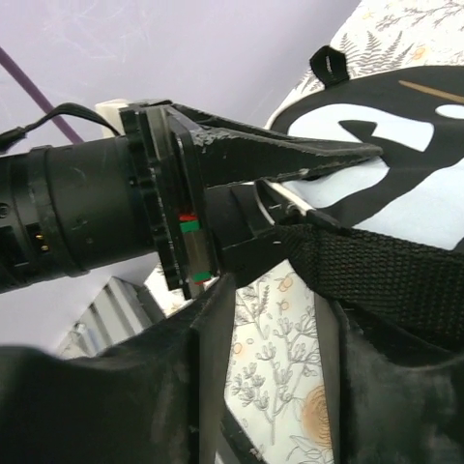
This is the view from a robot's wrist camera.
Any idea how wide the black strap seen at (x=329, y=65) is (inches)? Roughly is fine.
1 in.

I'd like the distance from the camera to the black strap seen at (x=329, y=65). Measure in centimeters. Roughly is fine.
24 cm.

